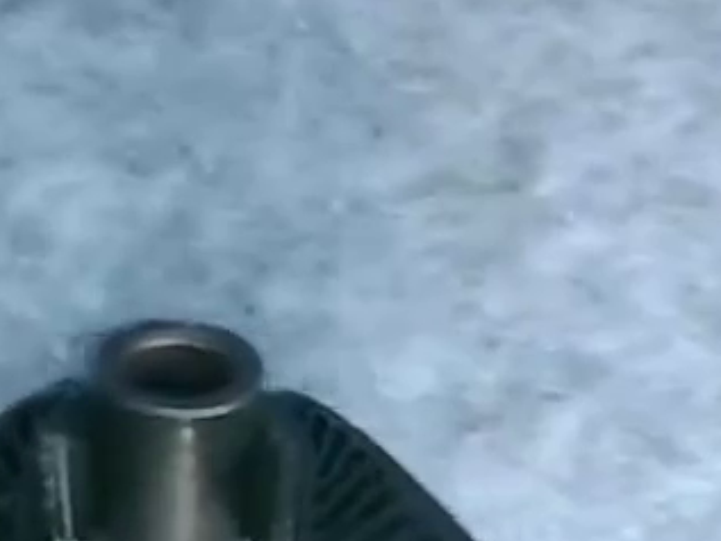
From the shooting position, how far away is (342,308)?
0.377 feet

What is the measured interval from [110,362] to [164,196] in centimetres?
1.9

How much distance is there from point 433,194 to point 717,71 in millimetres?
30

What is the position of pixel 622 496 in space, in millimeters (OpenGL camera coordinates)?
(31, -27, -127)

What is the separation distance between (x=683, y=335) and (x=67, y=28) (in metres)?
0.07

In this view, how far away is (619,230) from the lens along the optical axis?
11.2 centimetres

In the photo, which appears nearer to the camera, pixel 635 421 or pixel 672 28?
pixel 672 28

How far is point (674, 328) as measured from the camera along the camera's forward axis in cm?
11.7

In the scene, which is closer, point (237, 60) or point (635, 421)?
point (237, 60)

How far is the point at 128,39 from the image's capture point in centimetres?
10.1

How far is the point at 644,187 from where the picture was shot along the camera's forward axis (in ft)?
0.36

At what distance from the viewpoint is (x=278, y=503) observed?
11.1cm

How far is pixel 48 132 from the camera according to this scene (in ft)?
0.34

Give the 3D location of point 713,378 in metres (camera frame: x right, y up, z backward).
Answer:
(0.040, -0.012, -0.120)

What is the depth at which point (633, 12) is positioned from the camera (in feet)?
0.33

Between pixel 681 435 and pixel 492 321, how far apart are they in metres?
0.03

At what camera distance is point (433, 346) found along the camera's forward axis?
11.7 cm

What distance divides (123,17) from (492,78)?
0.04m

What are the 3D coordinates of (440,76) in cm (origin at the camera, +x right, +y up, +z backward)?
(0.8, 2.0, -10.3)
